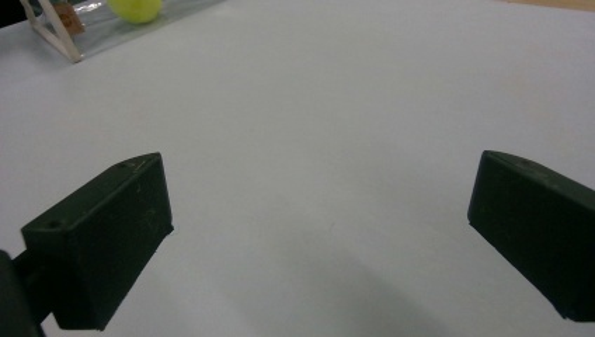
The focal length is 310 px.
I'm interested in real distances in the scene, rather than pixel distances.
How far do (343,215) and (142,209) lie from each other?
4.39 inches

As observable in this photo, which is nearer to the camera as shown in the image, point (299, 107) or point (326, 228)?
point (326, 228)

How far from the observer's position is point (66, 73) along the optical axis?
34.0cm

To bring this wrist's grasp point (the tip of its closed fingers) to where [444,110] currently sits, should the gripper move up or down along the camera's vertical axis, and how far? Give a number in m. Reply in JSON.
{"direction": "up", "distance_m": 0.048}

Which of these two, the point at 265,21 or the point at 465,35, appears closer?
the point at 465,35

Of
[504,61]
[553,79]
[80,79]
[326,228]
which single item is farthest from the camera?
[80,79]

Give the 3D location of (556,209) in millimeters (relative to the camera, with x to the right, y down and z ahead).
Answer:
(56, 9, 66)

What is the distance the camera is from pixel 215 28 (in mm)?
377

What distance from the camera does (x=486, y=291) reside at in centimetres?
13.0

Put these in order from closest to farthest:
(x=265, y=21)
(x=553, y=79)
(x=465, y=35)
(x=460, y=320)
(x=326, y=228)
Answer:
(x=460, y=320)
(x=326, y=228)
(x=553, y=79)
(x=465, y=35)
(x=265, y=21)

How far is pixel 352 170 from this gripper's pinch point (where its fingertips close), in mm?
79

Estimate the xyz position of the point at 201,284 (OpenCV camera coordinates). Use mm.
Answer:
(-47, 57, 150)

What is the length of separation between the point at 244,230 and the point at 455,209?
0.113 m

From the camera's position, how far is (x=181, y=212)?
0.598 ft

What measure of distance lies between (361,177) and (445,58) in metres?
0.157

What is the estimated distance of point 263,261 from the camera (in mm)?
154

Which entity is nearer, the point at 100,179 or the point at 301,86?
the point at 100,179

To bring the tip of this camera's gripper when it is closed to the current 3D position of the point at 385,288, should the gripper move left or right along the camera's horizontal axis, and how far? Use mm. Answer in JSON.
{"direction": "right", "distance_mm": 31}

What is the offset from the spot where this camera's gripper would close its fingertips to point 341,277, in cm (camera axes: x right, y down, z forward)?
(1.2, 4.5, 3.0)

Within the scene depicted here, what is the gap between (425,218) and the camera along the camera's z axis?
15.8 centimetres

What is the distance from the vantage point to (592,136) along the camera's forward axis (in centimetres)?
17.9

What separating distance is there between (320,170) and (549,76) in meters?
0.190

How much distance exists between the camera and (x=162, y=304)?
14.5cm

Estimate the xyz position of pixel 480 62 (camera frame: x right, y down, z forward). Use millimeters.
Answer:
(152, -87, 251)

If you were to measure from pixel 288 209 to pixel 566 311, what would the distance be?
0.125 metres

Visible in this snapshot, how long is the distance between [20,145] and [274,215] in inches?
9.36

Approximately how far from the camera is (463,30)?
0.294m
